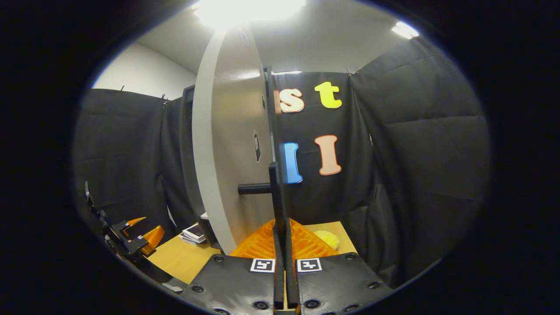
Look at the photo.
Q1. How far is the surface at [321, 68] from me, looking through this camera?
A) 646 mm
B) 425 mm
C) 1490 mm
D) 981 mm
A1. D)

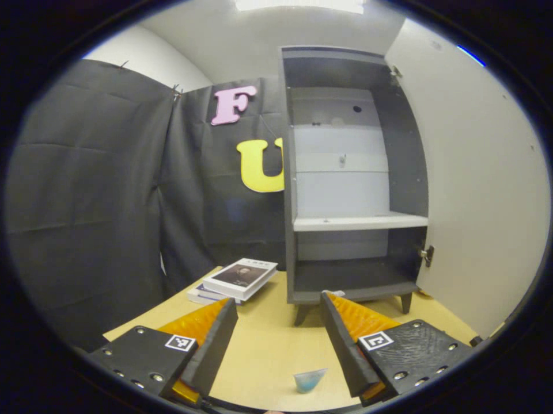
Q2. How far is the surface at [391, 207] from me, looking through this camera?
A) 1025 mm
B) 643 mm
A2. B)

